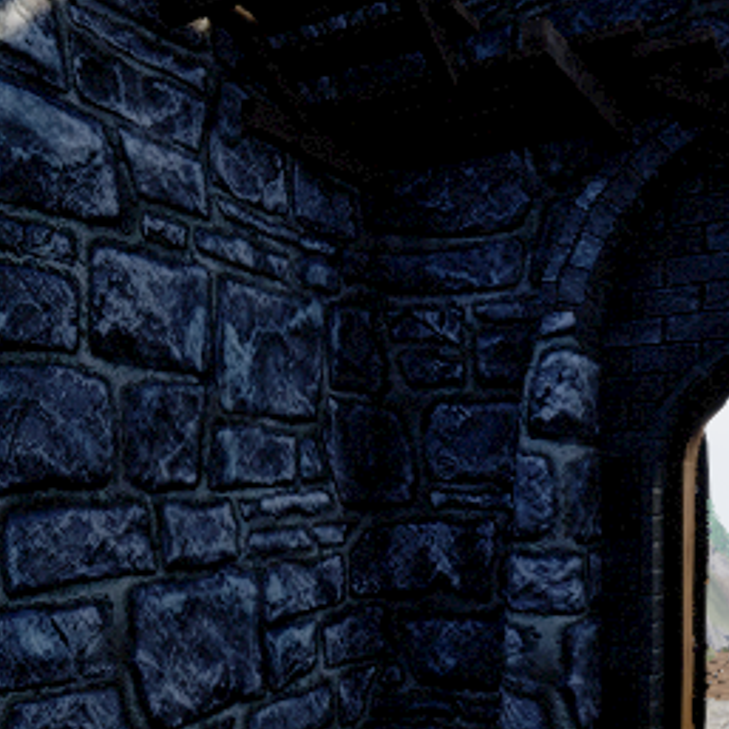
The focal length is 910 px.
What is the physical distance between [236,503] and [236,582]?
0.48 m

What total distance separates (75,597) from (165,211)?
6.95ft

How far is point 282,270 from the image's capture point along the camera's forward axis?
603 centimetres

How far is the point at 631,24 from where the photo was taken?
4897mm

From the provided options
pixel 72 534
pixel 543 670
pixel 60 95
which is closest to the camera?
pixel 72 534

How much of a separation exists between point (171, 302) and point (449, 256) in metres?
2.31

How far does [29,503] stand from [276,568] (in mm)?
1932

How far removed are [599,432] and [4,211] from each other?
157 inches

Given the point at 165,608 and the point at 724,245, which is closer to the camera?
the point at 165,608

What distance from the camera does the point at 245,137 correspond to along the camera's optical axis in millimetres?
5833

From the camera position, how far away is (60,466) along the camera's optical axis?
14.1 ft

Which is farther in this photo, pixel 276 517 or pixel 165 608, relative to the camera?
pixel 276 517

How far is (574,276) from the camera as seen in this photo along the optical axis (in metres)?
6.10

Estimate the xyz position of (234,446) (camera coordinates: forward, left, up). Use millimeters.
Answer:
(5428, 776, -524)

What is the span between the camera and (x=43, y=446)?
4242mm

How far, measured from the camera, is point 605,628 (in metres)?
6.20

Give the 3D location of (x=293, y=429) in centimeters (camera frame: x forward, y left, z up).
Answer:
(597, 46, -47)

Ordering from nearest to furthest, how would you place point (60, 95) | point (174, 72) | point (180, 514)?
point (60, 95) < point (180, 514) < point (174, 72)

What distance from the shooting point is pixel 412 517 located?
6590 mm

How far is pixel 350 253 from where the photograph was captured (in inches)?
265

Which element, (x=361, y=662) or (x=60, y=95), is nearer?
(x=60, y=95)

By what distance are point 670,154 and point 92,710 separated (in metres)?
4.64

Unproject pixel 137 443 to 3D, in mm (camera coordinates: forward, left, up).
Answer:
(4757, 1180, -445)
